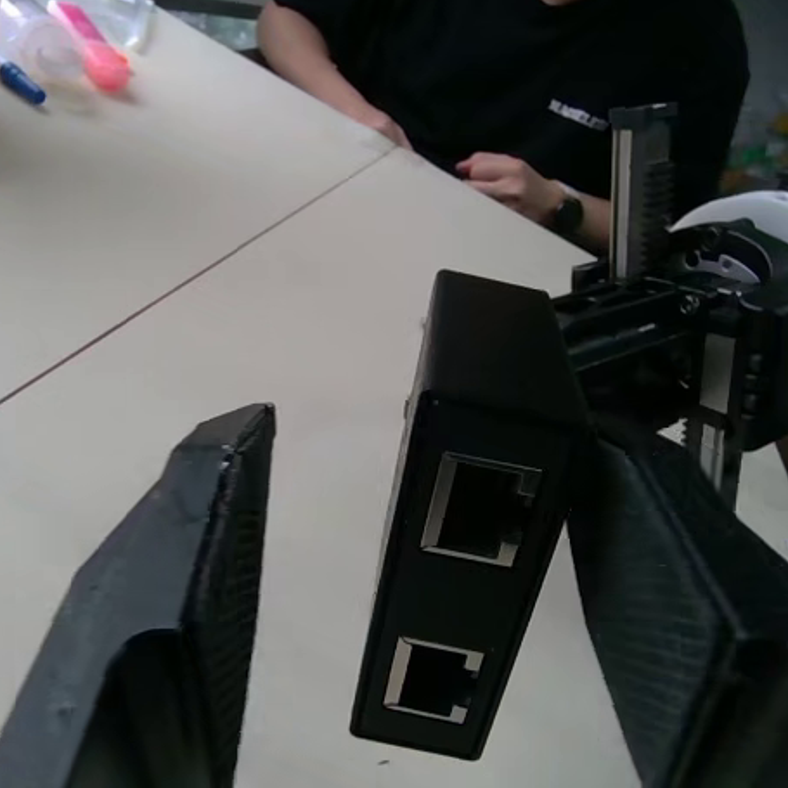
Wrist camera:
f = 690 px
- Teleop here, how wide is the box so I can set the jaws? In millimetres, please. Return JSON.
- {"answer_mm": 22}
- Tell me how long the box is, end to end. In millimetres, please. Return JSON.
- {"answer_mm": 76}
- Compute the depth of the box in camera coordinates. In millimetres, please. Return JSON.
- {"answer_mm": 89}
